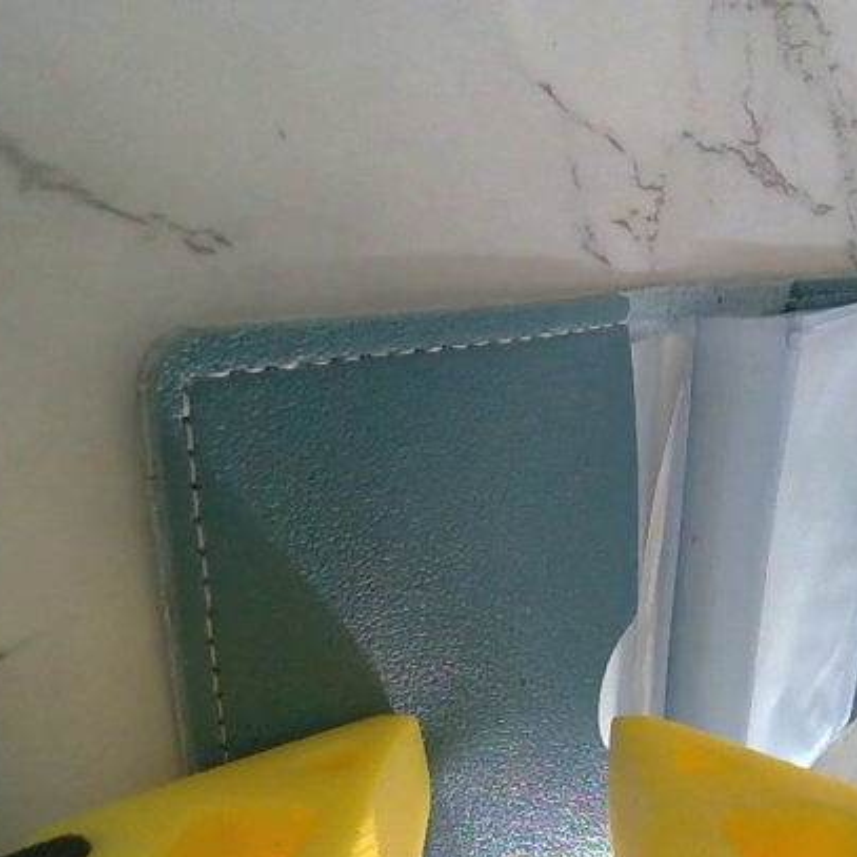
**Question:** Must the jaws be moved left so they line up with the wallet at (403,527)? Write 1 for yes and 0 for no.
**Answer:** 1

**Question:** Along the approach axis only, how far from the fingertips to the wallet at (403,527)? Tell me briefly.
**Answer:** The axial distance from the jaws to the wallet at (403,527) is 0.007 m.

